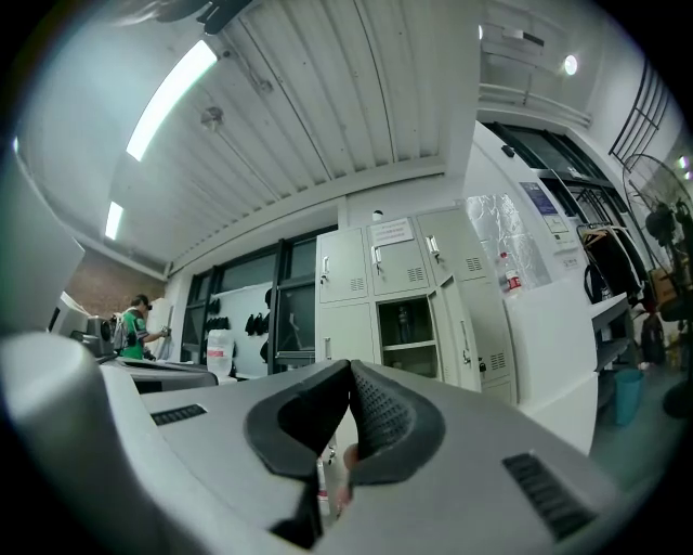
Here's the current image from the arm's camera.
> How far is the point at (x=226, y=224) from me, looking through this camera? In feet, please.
7.7 feet
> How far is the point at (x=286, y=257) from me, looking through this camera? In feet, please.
7.5 feet
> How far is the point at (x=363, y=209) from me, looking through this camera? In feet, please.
5.6 feet
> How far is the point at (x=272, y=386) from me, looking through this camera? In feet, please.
0.2 feet
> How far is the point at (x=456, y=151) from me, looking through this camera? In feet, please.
4.2 feet
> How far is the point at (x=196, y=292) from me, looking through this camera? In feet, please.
9.6 feet
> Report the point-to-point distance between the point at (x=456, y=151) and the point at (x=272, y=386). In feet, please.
7.2 feet
